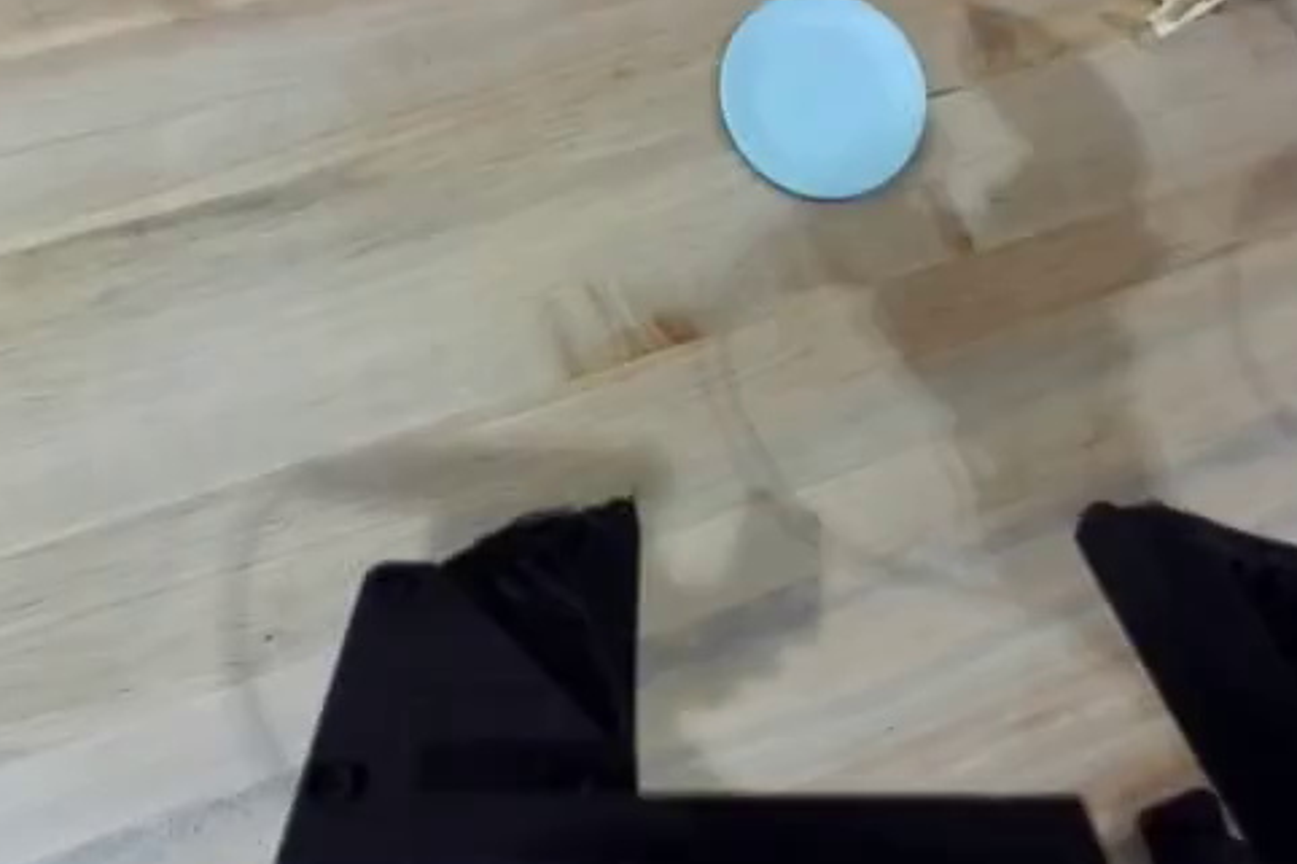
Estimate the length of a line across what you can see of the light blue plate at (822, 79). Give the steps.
Actual span ≈ 11.5 cm
Edge pixels: (719, 94), (927, 94)
Apparent span = 927 − 719 = 208 px
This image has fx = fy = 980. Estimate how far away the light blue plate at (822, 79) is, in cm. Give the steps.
Distance = focal length × actual span ÷ apparent span = 980 × 11.5 ÷ 208 = 54.2 cm
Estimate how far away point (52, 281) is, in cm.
46.9
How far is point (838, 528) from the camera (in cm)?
51.8
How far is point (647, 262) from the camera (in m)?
0.513
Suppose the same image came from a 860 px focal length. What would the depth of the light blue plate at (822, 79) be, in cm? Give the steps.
Distance = focal length × actual span ÷ apparent span = 860 × 11.5 ÷ 208 = 47.5 cm
